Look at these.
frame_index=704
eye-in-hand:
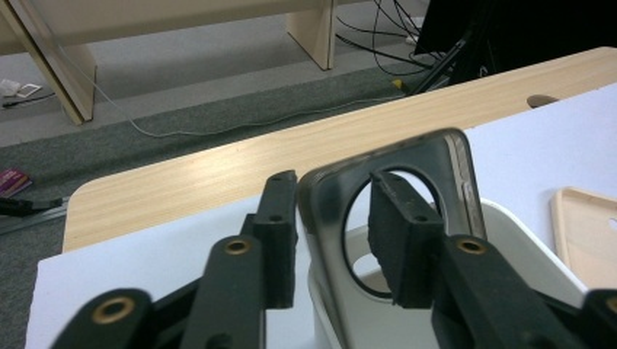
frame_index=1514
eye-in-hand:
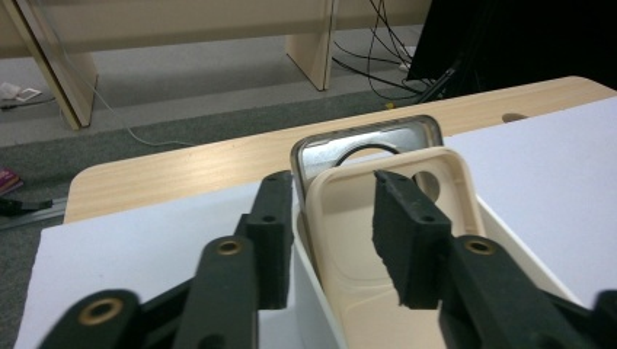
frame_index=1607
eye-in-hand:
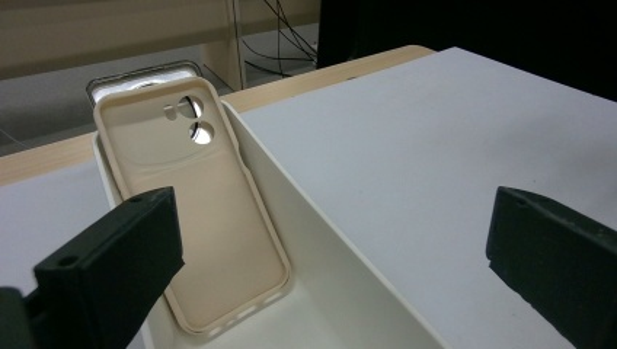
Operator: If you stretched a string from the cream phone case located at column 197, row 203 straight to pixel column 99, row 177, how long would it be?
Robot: 6.6 inches
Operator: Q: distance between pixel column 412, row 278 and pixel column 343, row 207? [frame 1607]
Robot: 3.5 inches
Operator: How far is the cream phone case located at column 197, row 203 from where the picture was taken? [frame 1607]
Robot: 8.9 inches
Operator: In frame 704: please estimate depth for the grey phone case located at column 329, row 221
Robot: 4.7 inches
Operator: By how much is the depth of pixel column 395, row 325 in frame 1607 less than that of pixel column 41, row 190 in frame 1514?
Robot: 40.9 inches
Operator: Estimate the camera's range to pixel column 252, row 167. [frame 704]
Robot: 12.8 inches
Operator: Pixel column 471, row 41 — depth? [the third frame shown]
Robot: 44.8 inches
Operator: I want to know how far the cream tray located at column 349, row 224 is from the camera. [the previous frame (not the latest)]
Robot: 5.6 inches
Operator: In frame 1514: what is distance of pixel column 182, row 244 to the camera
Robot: 9.6 inches
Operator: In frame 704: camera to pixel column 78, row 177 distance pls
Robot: 48.0 inches
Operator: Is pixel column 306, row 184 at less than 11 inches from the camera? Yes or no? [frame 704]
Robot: Yes
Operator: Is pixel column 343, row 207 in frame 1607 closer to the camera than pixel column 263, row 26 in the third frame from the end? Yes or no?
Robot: Yes
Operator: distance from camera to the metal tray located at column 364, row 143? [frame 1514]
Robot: 6.2 inches
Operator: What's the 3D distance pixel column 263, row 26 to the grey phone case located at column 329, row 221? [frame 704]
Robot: 89.6 inches
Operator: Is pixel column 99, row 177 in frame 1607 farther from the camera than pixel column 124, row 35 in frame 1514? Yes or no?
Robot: No
